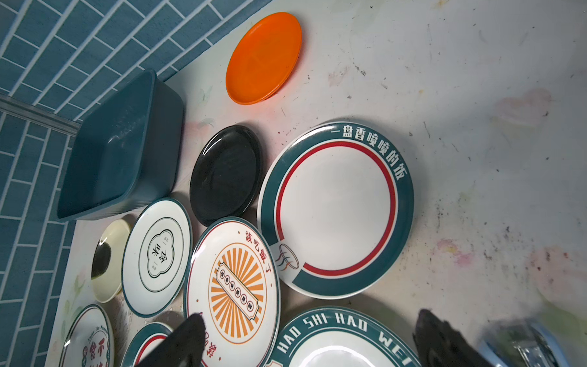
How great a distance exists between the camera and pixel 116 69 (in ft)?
1.93

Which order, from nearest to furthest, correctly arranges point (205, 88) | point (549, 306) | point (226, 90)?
point (549, 306)
point (226, 90)
point (205, 88)

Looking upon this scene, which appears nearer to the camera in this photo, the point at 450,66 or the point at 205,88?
the point at 450,66

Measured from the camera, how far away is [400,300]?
19.2 centimetres

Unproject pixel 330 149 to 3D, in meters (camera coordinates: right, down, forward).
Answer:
(0.046, -0.037, 0.266)

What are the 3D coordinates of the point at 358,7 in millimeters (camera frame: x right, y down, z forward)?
(91, -226, 313)

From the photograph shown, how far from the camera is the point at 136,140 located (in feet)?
1.86

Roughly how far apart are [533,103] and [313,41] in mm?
272

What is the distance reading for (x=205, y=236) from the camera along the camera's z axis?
0.32m

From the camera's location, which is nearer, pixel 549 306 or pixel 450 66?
pixel 549 306

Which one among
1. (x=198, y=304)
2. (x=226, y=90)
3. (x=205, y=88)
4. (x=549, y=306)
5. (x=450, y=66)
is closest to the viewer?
(x=549, y=306)

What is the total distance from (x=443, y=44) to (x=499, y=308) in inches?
9.64

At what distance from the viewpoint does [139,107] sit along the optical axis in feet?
1.76

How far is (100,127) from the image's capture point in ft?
1.98

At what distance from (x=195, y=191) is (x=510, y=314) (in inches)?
15.60

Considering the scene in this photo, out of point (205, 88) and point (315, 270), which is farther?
point (205, 88)

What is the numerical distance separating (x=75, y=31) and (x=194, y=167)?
40.7 cm

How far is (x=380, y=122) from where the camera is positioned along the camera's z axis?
25.0 cm

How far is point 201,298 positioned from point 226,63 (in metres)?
0.40

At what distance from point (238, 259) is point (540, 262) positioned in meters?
0.29

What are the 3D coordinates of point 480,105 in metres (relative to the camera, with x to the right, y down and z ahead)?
(0.177, -0.069, 0.202)

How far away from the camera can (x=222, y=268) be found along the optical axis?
0.991 feet

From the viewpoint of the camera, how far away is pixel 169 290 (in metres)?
0.35
